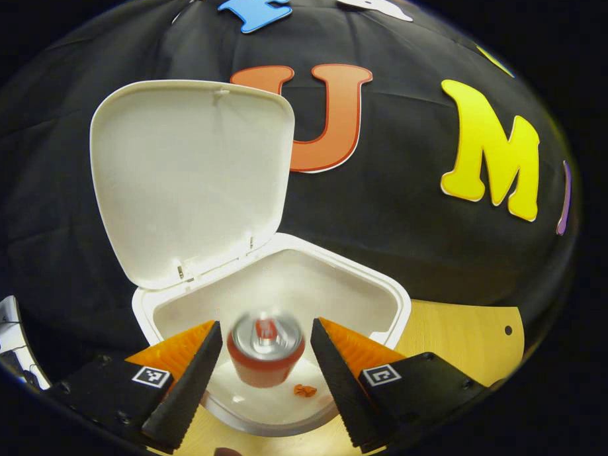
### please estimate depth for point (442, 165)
13.7 inches.

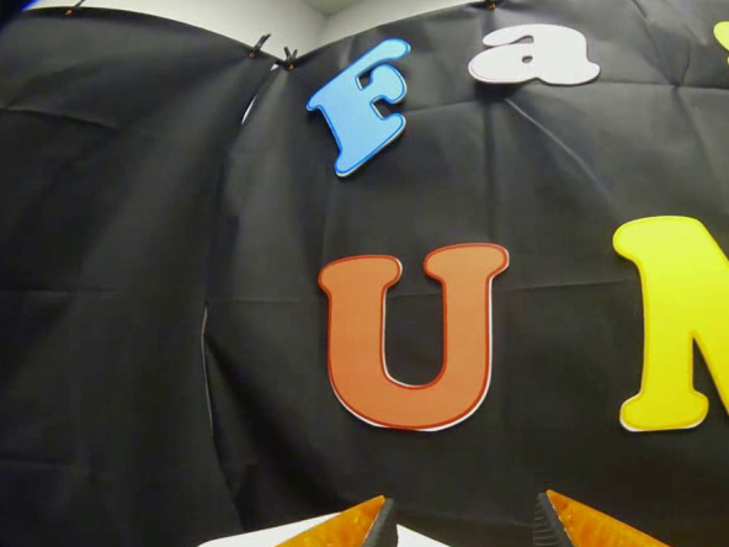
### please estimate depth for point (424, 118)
25.9 inches.

